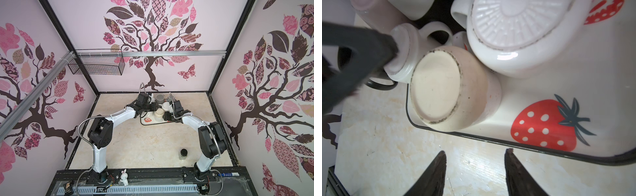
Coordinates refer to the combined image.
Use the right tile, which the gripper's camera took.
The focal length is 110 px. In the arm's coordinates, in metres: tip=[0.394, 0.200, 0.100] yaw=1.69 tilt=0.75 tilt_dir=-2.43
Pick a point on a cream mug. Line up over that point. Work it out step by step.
Cream mug: at (437, 86)
Where the gripper would land: (498, 135)
Error right in the image ≈ -0.031 m
Error up in the image ≈ 0.057 m
Image right, in the arm's axes = (cos(yaw), sin(yaw)) = (cos(1.69), sin(1.69)) = (-0.119, 0.993)
Image up, in the arm's axes = (-sin(yaw), cos(yaw)) = (-0.993, -0.119)
Move = error right * image right + error up * image up = -0.031 * (-0.119, 0.993) + 0.057 * (-0.993, -0.119) = (-0.053, -0.038) m
New position = tip + move = (0.394, 0.200) + (-0.053, -0.038) = (0.341, 0.162) m
Distance to move = sqrt((-0.053)^2 + (-0.038)^2) = 0.065 m
Lined up before moving (within 0.02 m)? 0.065 >= 0.02, so no
